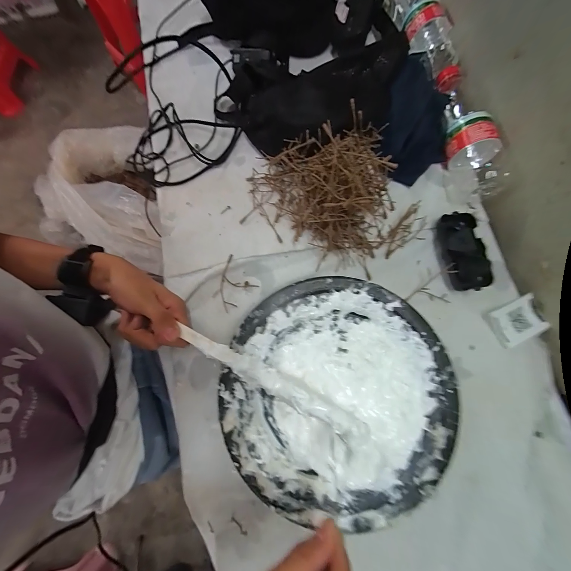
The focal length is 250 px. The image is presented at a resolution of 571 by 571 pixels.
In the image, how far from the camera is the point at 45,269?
0.315m

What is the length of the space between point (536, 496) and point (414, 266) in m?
0.316

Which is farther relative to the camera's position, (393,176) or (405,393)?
(393,176)

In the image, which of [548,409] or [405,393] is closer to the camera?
[405,393]

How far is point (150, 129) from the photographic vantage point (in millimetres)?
434

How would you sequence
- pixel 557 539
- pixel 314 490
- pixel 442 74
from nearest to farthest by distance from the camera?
pixel 314 490 < pixel 557 539 < pixel 442 74

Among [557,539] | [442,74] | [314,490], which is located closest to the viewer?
[314,490]

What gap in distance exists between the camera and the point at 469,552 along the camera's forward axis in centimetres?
30.2

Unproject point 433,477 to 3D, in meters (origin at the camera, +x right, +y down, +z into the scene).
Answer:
(0.160, 0.207, 0.272)

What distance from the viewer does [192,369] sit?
33.9cm

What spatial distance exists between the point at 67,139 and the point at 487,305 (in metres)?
1.033

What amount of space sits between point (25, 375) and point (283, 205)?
0.357m

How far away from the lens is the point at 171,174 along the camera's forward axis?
0.410 meters

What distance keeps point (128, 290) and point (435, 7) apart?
596 mm

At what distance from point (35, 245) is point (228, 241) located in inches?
9.43

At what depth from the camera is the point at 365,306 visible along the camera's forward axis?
0.312 metres

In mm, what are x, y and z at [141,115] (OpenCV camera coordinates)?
(-822, -972, 1433)

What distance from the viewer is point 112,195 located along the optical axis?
65.0 cm

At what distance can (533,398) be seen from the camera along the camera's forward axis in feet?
1.055

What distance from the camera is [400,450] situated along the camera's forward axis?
0.276 metres

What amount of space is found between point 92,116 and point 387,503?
2055mm

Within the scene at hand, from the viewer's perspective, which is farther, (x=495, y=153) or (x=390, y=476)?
(x=495, y=153)

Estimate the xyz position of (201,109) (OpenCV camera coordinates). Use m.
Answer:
(-0.165, -0.347, 0.495)
